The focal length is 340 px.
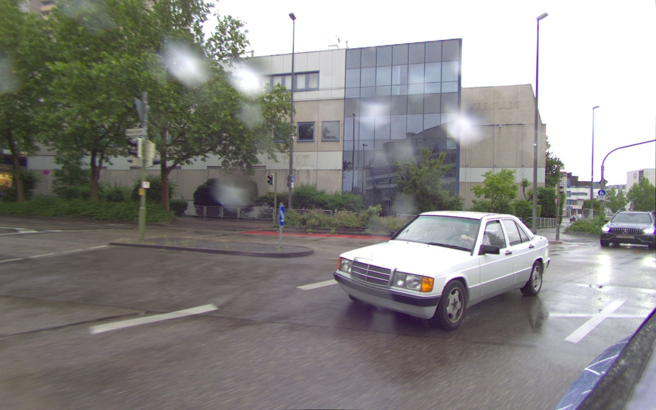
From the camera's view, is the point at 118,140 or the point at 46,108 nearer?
the point at 46,108

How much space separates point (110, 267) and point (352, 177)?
24696 mm

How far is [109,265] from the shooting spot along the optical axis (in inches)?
282

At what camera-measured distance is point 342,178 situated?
101 ft

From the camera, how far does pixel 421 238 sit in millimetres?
5286

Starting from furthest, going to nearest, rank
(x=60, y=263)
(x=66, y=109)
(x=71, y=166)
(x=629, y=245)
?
(x=71, y=166) > (x=66, y=109) > (x=629, y=245) > (x=60, y=263)

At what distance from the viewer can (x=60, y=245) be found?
961 cm

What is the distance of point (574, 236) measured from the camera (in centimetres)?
2058

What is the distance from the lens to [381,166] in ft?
97.7

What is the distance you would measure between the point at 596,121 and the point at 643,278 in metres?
37.2

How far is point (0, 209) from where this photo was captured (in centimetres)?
2411

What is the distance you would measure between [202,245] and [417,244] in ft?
21.8

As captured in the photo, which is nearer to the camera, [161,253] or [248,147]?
[161,253]

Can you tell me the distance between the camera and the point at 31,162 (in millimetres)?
40438

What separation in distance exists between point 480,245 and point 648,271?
6.57 m

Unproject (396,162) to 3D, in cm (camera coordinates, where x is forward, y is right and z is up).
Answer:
(2389, 515, 261)

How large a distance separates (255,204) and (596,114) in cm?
3628

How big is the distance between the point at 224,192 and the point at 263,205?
6.07 meters

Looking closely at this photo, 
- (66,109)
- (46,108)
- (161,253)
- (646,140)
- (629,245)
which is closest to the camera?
(161,253)

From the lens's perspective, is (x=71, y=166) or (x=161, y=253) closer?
(x=161, y=253)

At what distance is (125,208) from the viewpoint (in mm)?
21563

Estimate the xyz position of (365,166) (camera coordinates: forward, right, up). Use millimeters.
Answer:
(30131, 3695, 2958)

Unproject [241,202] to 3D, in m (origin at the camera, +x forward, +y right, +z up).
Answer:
(26.80, -6.46, -0.13)
